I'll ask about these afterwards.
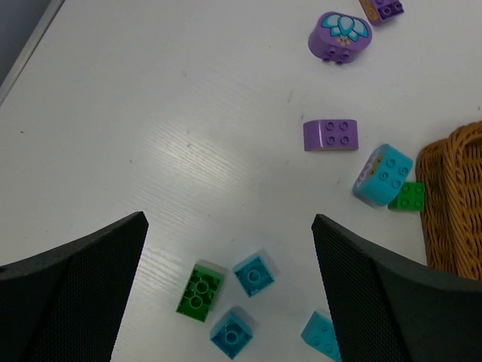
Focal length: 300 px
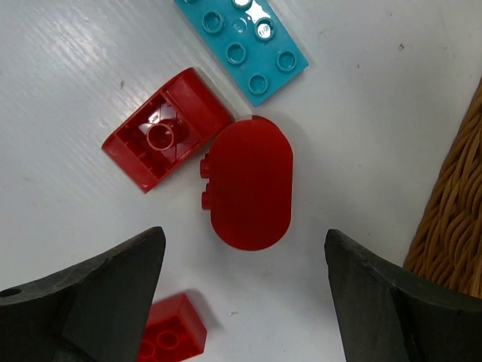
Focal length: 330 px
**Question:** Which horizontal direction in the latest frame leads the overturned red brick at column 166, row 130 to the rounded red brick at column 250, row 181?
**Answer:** Right

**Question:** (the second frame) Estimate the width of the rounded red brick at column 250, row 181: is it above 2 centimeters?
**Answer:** Yes

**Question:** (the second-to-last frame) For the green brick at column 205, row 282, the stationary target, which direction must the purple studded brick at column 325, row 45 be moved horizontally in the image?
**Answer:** Left

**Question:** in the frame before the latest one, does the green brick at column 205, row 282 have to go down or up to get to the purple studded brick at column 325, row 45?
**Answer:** Up

